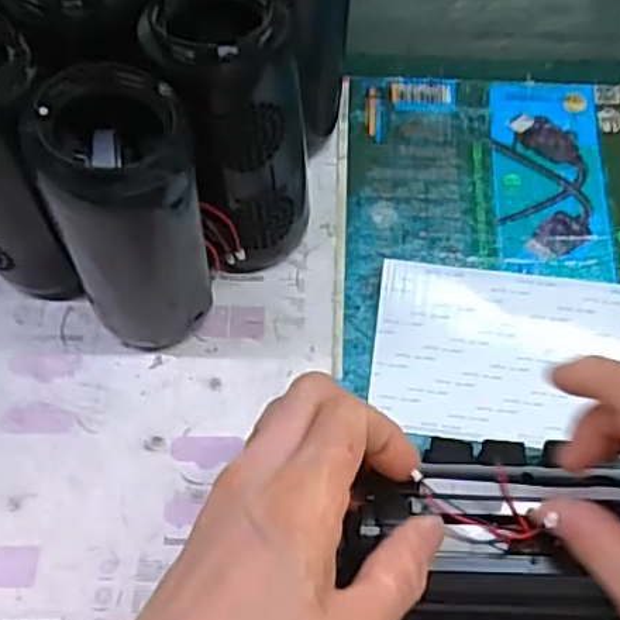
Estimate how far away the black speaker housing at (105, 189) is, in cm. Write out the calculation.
Opposite edges: (67, 67), (182, 341)
Actual span ≈ 13.6 cm
Apparent span = √((182 - 67)² + (341 - 67)²) = 297 px
Focal length ≈ 780 px
Distance from the camera = focal length · actual span / apparent span = 780 · 13.6 / 297 = 35.7 cm
